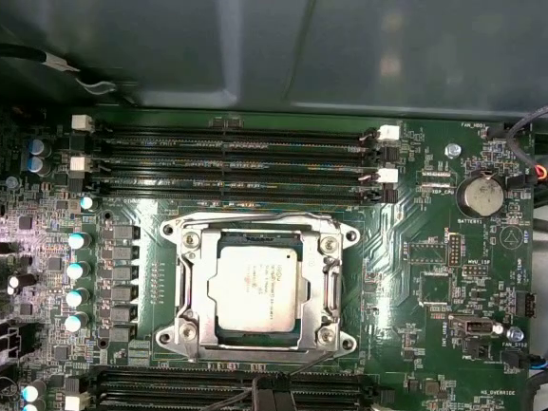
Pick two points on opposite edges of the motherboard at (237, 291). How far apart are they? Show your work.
Actual size ≈ 14.2 cm
Opposite edges: (237, 113), (237, 393)
Apparent size = 393 - 113 = 280 px
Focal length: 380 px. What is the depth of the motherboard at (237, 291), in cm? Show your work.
Distance from the camera = focal length * actual size / apparent size = 380 * 14.2 / 280 = 19.3 cm
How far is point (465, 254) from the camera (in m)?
0.195
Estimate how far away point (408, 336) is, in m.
0.194
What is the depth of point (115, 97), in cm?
18.8
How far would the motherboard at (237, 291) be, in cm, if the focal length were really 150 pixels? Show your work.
Distance from the camera = focal length * actual size / apparent size = 150 * 14.2 / 280 = 7.6 cm
